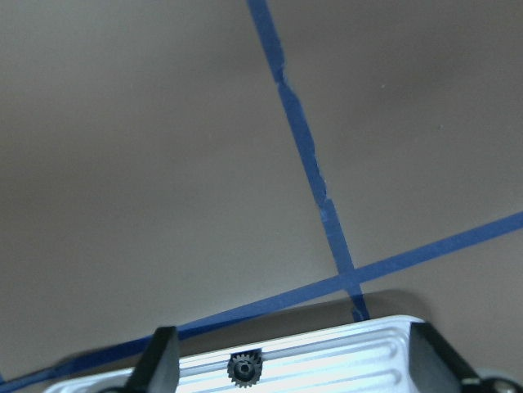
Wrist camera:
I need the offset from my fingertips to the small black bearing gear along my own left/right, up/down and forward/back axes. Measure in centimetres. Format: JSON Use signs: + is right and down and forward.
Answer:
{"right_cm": -2.4, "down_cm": 5.5, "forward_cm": 6.7}
